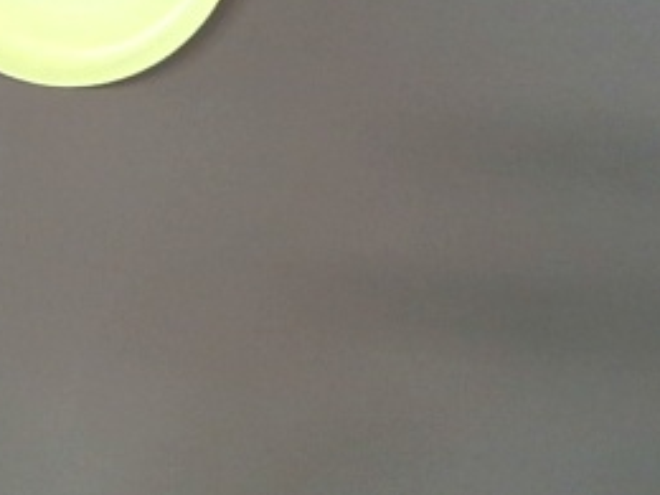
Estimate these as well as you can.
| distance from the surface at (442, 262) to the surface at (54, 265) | 0.226 meters |
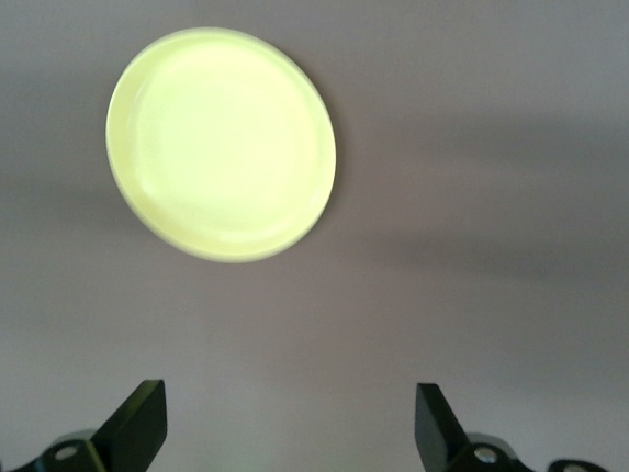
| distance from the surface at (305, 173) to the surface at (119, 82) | 0.158 meters |
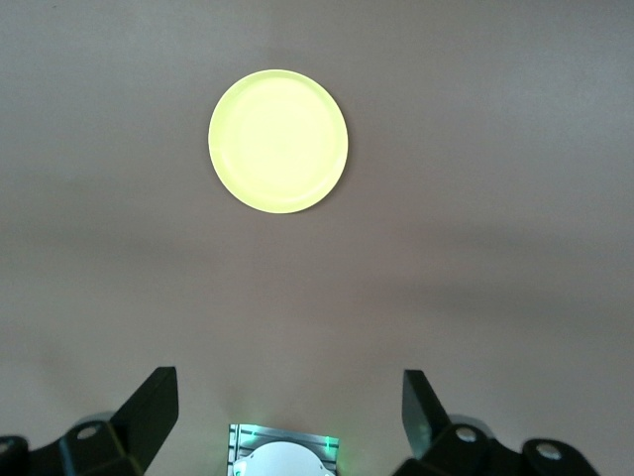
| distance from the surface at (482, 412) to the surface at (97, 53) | 0.784 meters |
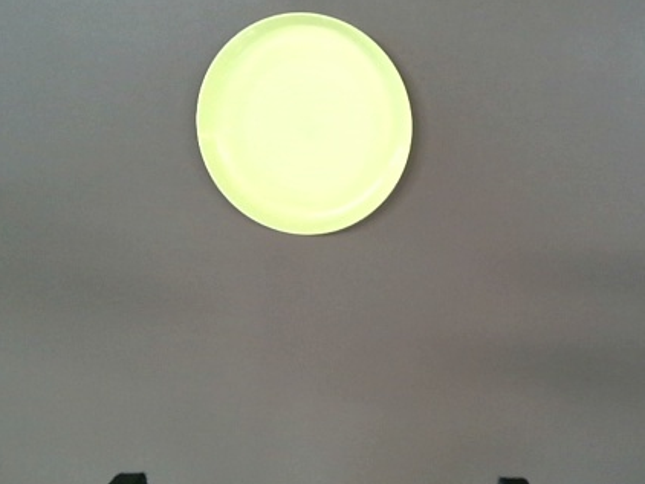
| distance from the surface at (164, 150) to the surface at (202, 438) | 0.299 meters |
